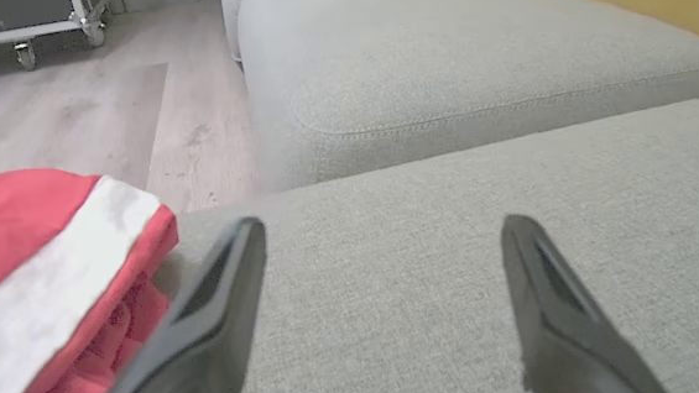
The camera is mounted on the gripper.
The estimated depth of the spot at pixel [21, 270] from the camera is 244 mm.
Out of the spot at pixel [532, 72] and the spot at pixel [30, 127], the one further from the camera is the spot at pixel [30, 127].
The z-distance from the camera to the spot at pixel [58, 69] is 2327 mm.
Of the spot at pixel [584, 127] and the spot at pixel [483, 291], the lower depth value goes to the spot at pixel [483, 291].
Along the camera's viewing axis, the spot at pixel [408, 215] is 357 mm out.
